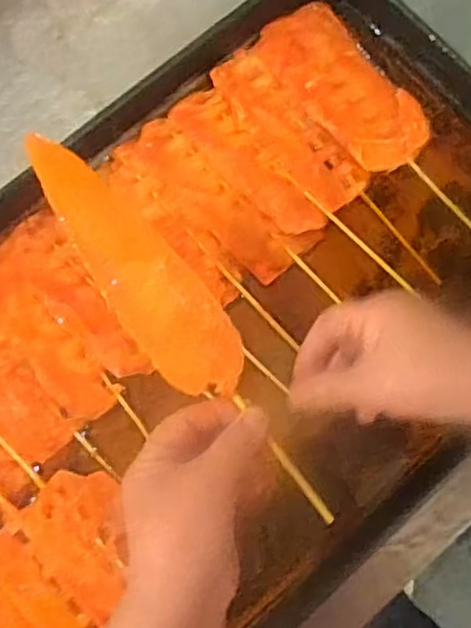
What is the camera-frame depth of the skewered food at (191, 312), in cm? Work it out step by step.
Edges: (27, 134), (333, 520)
Real span across the line of sight ≈ 29.3 cm
Span in pixels = √((333 - 27)² + (520 - 134)²) = 493 px
Focal length ≈ 630 px
Distance = focal length · real span / span in pixels = 630 · 29.3 / 493 = 37.4 cm
